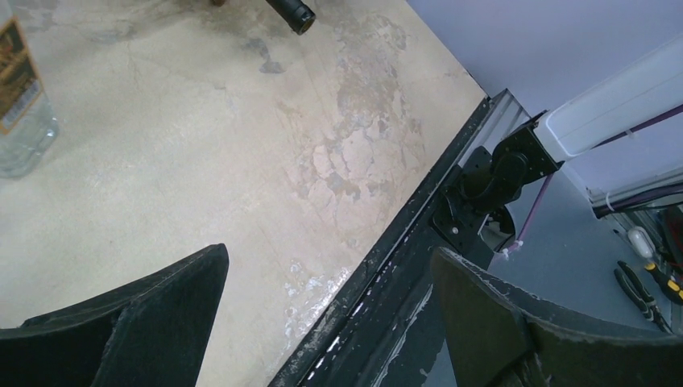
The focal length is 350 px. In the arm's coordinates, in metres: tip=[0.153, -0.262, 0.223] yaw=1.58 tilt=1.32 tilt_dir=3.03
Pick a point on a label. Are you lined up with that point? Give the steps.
Label: pixel (20, 80)
Spot straight below the gripper: (232, 312)
Offset right in the picture ≈ -0.170 m
Offset up in the picture ≈ 0.119 m
Picture right, in the arm's axes = (cos(yaw), sin(yaw)) = (cos(1.58), sin(1.58)) = (-0.009, 1.000)
Picture up, in the arm's axes = (-sin(yaw), cos(yaw)) = (-1.000, -0.009)
Move = offset right * picture right + offset up * picture up = -0.170 * (-0.009, 1.000) + 0.119 * (-1.000, -0.009) = (-0.117, -0.171) m
New position = tip + move = (0.153, -0.262) + (-0.117, -0.171) = (0.036, -0.433) m
Length of the move = sqrt((-0.117)^2 + (-0.171)^2) = 0.207 m
Lined up (within 0.02 m)? 0.207 >= 0.02, so no
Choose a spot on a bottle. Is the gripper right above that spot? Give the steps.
Bottle: pixel (29, 129)
Spot straight below the gripper: (232, 312)
Offset right in the picture ≈ -0.175 m
Offset up in the picture ≈ 0.111 m
Picture right, in the arm's axes = (cos(yaw), sin(yaw)) = (cos(1.58), sin(1.58)) = (-0.009, 1.000)
Picture up, in the arm's axes = (-sin(yaw), cos(yaw)) = (-1.000, -0.009)
Move = offset right * picture right + offset up * picture up = -0.175 * (-0.009, 1.000) + 0.111 * (-1.000, -0.009) = (-0.109, -0.176) m
New position = tip + move = (0.153, -0.262) + (-0.109, -0.176) = (0.044, -0.438) m
Length of the move = sqrt((-0.109)^2 + (-0.176)^2) = 0.207 m
Lined up (within 0.02 m)? 0.207 >= 0.02, so no
